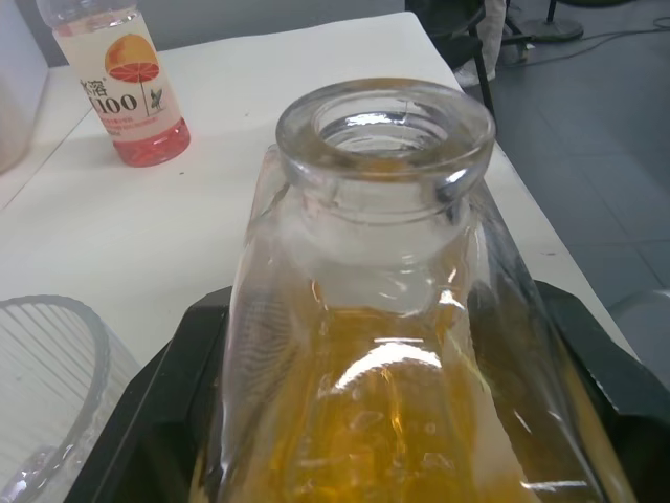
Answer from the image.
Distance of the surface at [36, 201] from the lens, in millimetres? I'd say 334 millimetres.
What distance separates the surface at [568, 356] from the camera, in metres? Looks like 0.06 metres.
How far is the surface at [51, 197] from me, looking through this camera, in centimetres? Approximately 34 centimetres.
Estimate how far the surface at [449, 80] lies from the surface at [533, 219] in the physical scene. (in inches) My estimate is 8 inches.
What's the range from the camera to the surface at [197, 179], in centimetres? Around 32 centimetres.
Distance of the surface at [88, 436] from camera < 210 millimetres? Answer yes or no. yes
